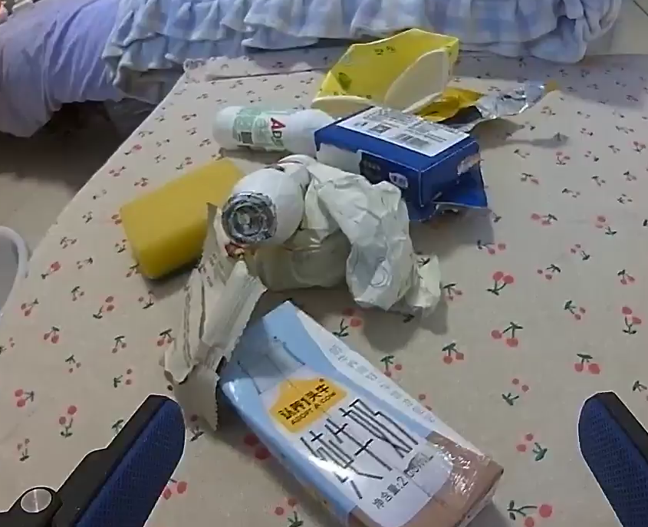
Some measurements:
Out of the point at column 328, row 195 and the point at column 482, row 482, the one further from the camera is the point at column 328, row 195.
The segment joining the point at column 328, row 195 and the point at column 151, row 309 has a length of 5.0 inches.
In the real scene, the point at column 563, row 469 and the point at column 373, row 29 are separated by 16.4 inches, point to point.
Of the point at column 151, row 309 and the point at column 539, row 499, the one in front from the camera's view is the point at column 539, row 499.
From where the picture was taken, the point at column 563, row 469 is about 6.5 inches away.
